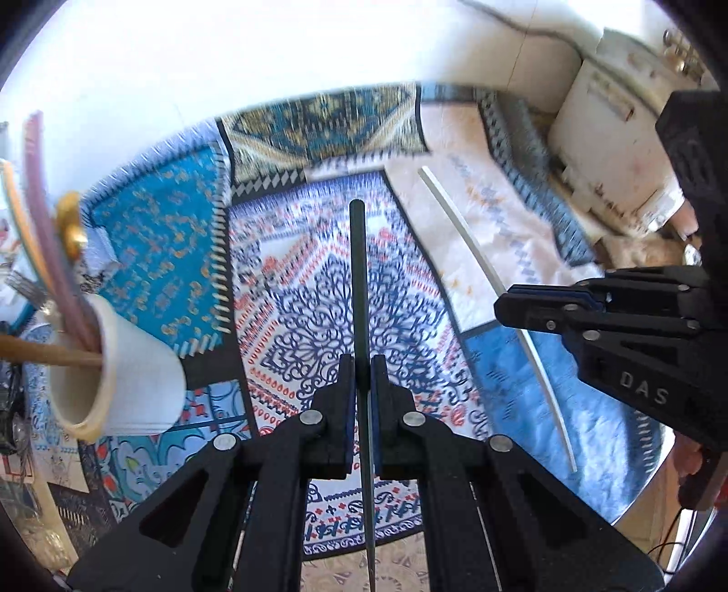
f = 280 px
the black chopstick located at (359, 282) z-depth	127 millimetres.
point (371, 136) z-depth	313 millimetres.
the white cup located at (135, 379) z-depth	120 millimetres.
point (481, 414) z-depth	189 millimetres.
point (517, 94) z-depth	297 millimetres.
point (256, 130) z-depth	266 millimetres.
point (533, 385) observed depth	199 millimetres.
